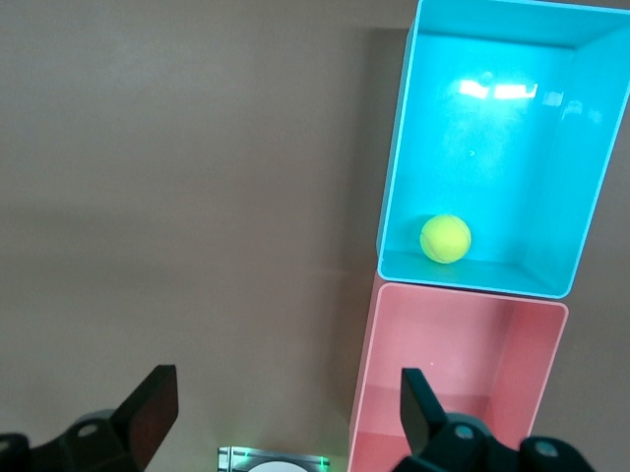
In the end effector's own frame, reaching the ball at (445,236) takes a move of 18.2 cm to the right, 2.2 cm up and 33.8 cm forward.
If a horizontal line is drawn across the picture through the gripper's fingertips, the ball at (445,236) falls above it.
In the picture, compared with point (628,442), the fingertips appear higher.
